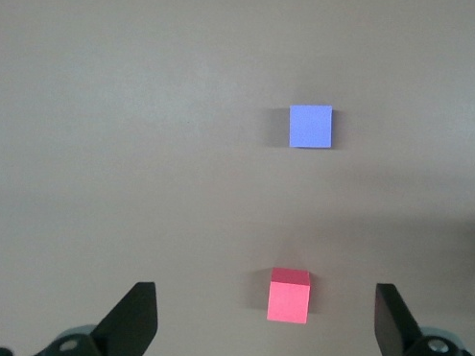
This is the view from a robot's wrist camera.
Is a right pan the correct fix for the purple-blue cube at (310, 127) being off-centre?
yes

To tow the purple-blue cube at (310, 127) closer to the centre of the photo, which side of it should the rope be tied to, left or right?
left

